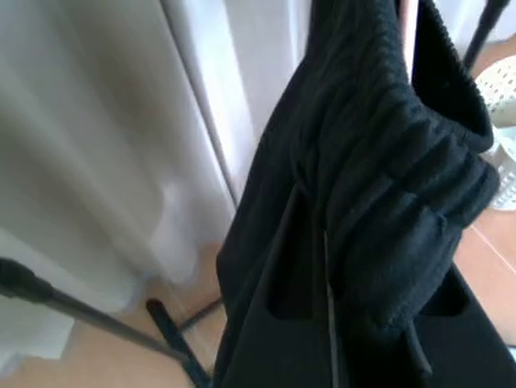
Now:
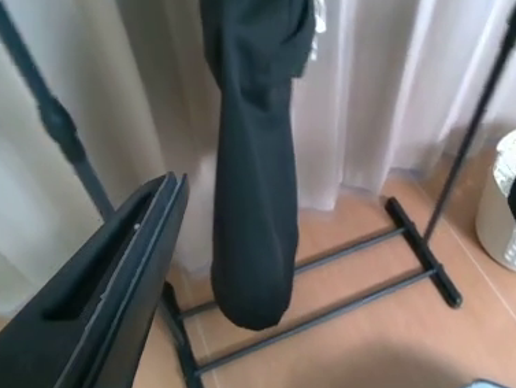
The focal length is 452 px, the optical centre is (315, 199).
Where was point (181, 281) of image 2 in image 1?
[168, 295]
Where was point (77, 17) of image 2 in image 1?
out of view
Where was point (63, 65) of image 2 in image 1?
out of view
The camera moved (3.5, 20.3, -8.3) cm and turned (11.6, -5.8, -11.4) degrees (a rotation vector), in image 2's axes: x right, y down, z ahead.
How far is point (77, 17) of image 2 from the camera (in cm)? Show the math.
Match in image 1: out of view, so can't triangulate
Estimated depth ≈ 70.0 cm
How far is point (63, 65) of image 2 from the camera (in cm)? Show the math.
Match in image 1: out of view, so can't triangulate
Estimated depth ≈ 73.9 cm
